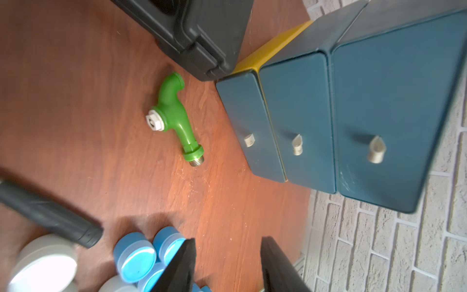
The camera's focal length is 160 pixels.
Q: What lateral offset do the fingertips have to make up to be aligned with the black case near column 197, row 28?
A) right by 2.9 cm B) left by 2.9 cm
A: B
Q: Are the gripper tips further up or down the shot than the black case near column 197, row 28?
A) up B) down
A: B
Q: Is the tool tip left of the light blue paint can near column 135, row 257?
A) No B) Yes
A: A
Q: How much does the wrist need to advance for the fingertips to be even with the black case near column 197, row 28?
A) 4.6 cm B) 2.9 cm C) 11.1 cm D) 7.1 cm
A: C
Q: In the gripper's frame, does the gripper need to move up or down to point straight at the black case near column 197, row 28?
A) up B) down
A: A
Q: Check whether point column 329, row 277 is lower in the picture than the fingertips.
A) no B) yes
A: B
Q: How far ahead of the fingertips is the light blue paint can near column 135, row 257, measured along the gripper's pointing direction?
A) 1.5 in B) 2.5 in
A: A
